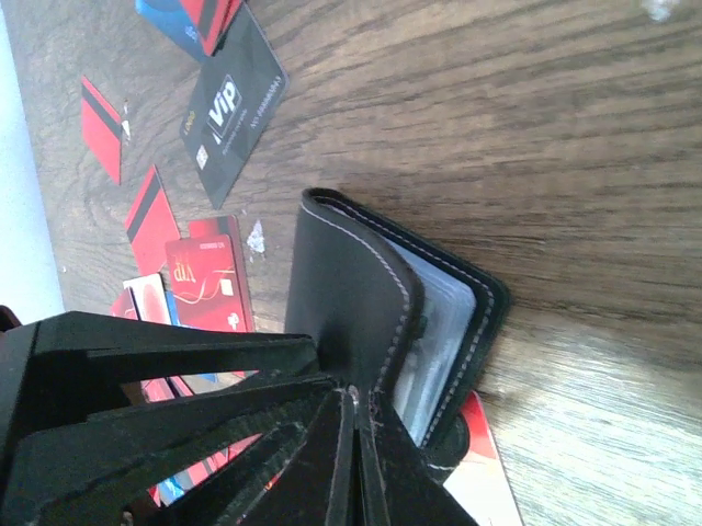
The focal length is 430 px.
**The card holder — how wide is it in reality? [m] Digits only.**
0.048

**Next: the dark grey VIP card at 242,82 or the red VIP card at 149,224, which is closer to the camera?**
dark grey VIP card

**Depth estimate for the card holder, please. [m] Digits only.**
0.116

